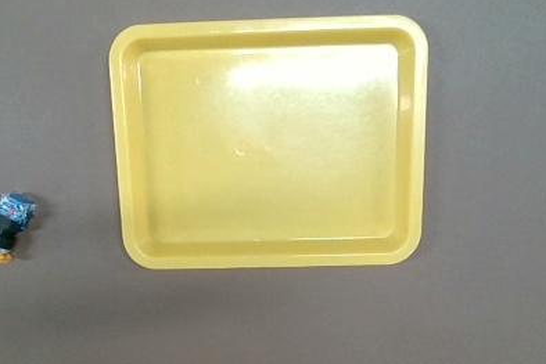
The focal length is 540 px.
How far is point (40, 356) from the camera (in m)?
0.671
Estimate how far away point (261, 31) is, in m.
0.555
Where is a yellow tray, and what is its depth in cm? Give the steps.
Pixel: (272, 133)
Edge pixels: (116, 147), (423, 138)
Apparent size = sqrt((423 - 116)^2 + (147 - 138)^2) = 307 px
True size ≈ 33.2 cm
Distance = focal length * true size / apparent size = 540 * 33.2 / 307 = 58.4 cm
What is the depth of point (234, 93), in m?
0.591
